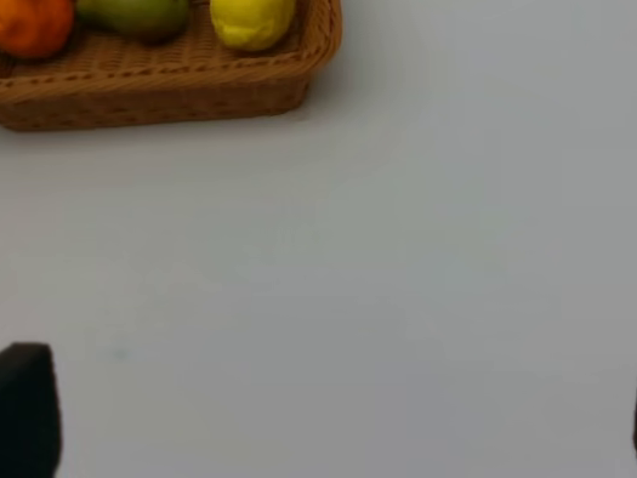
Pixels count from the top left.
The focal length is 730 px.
Operator: Check whether the end effector's approach axis comes within 2 inches of the orange-tan basket @ (135, 90). True or false?
Robot: false
Operator: What is the remaining forward travel for the fingers to reach the orange-tan basket @ (135, 90)? I need it in inches. Just the number.
Robot: 15
